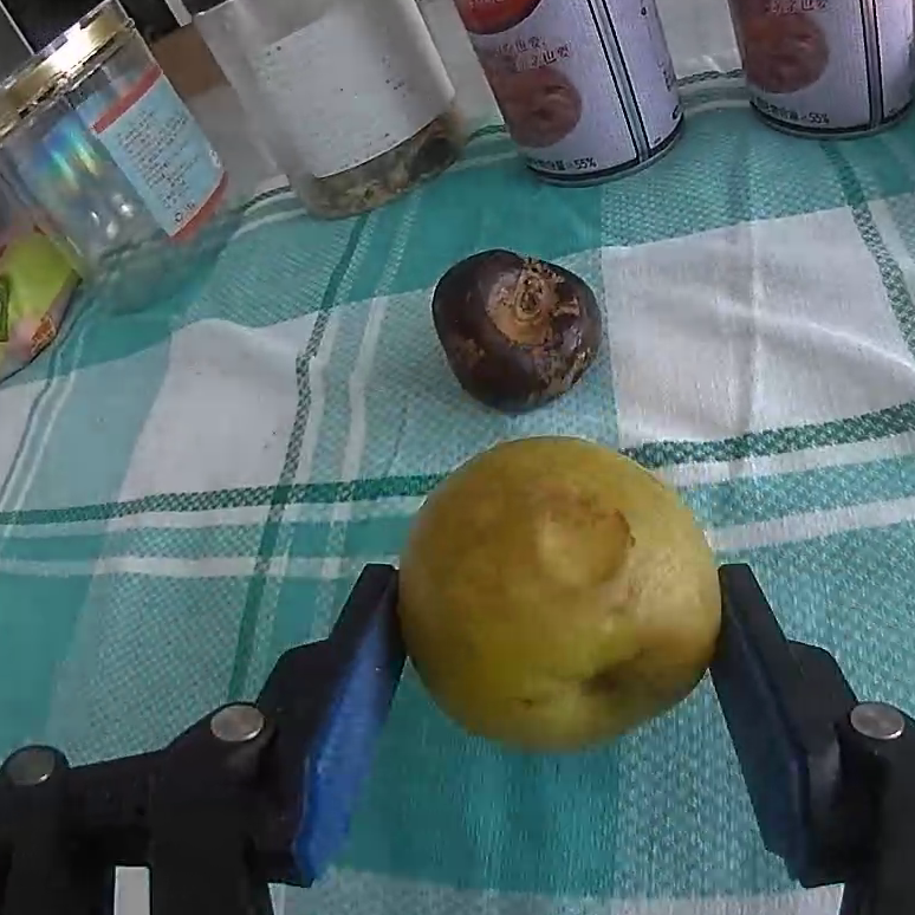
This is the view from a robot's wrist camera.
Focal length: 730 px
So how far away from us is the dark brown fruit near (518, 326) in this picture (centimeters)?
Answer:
approximately 17.3 centimeters
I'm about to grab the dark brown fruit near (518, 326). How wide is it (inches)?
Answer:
approximately 1.6 inches
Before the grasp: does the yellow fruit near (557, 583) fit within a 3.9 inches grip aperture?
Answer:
yep
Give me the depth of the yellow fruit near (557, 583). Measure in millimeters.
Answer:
approximately 97 millimeters
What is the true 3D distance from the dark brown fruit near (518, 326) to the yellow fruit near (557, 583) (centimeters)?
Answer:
approximately 8.7 centimeters
